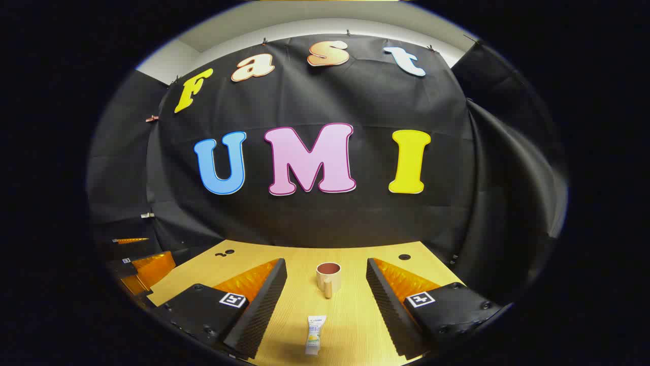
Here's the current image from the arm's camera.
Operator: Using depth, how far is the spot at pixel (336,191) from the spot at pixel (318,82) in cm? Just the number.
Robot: 53.0
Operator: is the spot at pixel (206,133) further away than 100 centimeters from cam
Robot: Nope.
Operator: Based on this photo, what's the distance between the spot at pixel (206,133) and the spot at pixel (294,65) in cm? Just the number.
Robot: 54.7
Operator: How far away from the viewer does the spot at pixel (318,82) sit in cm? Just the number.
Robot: 55.5
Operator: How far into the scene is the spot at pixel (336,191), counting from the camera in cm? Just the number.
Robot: 65.2
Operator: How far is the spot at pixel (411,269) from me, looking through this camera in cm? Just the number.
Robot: 47.7
